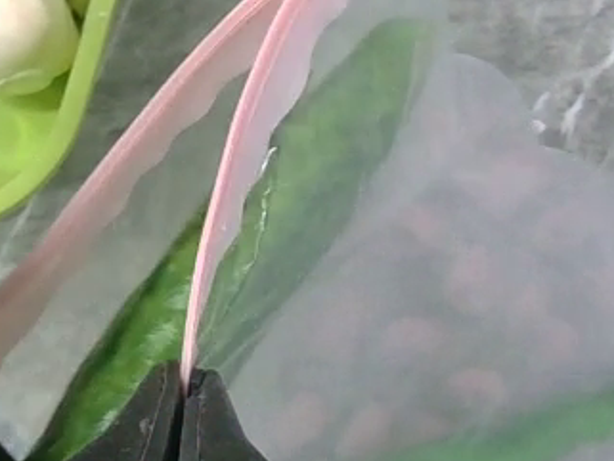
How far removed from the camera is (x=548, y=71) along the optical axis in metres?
0.416

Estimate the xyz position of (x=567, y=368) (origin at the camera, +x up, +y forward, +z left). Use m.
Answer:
(-0.063, 0.388, -0.117)

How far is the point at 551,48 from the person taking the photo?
0.417m

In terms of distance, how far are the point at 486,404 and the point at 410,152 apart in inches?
4.67

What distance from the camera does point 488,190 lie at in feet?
1.287

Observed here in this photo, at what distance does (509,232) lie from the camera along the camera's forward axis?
391 mm

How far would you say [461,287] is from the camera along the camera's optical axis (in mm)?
382

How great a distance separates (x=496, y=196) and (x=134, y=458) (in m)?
0.319

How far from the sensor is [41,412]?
365 millimetres

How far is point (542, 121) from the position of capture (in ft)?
1.351

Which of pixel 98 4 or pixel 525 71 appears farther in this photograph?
pixel 525 71

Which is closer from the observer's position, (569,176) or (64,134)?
(64,134)

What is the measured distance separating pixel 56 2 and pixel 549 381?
0.895 feet

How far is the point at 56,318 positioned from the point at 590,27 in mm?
290

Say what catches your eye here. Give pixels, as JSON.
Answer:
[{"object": "clear bag", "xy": [538, 284]}, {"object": "pink zipper", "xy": [245, 140]}]

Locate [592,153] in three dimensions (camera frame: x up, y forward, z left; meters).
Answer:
(0.035, 0.412, -0.133)

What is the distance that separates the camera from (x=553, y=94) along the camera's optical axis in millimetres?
414
